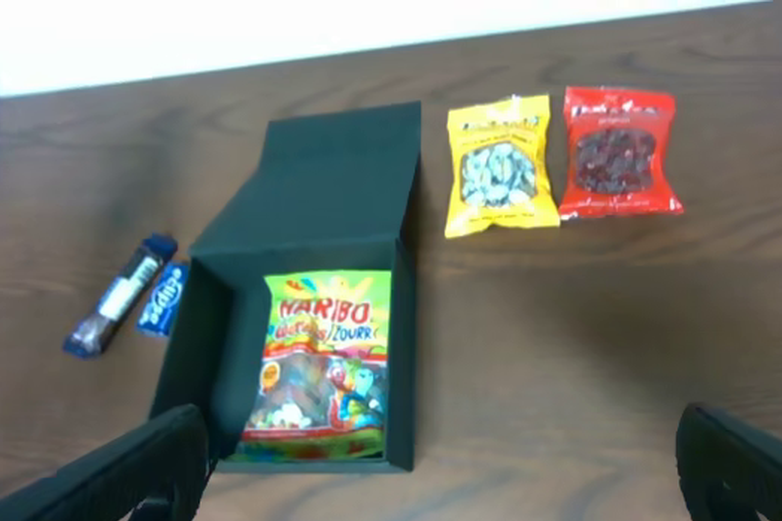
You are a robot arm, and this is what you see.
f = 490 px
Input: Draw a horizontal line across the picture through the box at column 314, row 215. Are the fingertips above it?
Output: no
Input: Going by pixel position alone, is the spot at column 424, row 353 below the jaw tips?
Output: no
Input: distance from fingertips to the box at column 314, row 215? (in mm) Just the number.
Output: 389
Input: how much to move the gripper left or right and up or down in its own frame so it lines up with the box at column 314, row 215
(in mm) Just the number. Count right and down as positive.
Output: (-116, 76)
